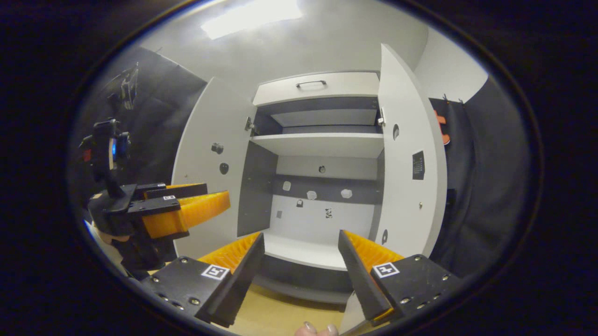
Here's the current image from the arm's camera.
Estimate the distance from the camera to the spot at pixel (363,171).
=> ~65.8 centimeters.
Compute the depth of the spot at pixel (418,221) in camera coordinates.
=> ~13.2 centimeters.
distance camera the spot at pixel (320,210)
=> ~69.7 centimeters.
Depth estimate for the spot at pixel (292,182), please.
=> ~77.5 centimeters.
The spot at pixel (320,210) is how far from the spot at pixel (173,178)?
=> ~62.5 centimeters.
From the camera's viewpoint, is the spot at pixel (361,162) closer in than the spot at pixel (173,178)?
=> No.
